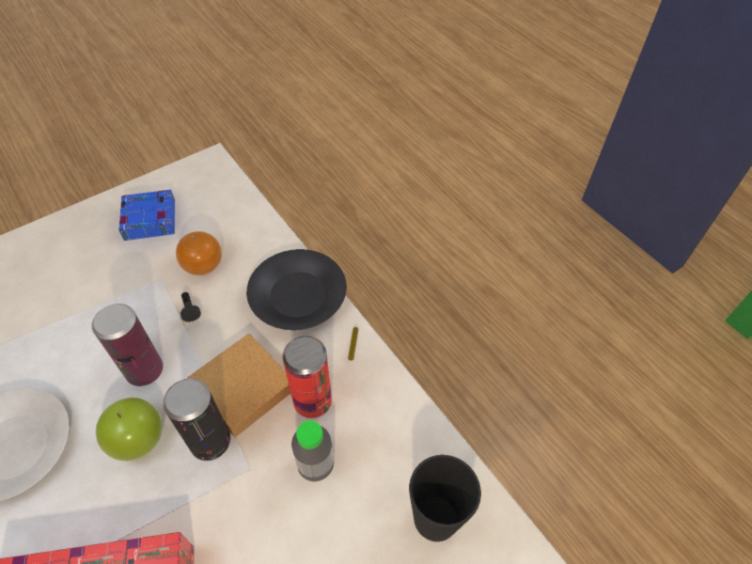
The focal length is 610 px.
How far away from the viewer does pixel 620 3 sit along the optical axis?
266.4 centimetres

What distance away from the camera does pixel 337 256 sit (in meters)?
1.81

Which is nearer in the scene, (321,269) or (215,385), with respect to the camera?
(215,385)

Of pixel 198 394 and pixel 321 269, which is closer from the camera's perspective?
pixel 198 394

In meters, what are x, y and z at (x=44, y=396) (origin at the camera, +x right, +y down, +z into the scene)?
(-0.444, 0.153, 0.813)

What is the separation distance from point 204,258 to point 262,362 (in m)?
0.20

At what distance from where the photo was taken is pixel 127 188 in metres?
1.07

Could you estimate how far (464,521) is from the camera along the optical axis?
2.086 ft

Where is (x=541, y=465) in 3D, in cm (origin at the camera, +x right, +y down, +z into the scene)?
(39.3, 43.5, 143.8)

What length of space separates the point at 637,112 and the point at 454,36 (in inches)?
43.93

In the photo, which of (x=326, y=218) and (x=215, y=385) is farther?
(x=326, y=218)

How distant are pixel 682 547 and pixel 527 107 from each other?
1.52m

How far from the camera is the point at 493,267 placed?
1.79 m

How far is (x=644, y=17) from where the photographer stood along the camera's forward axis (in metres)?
2.60

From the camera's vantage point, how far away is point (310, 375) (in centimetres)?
71.9

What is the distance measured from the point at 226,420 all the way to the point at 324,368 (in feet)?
0.53

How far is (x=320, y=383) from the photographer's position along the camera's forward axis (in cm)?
74.6
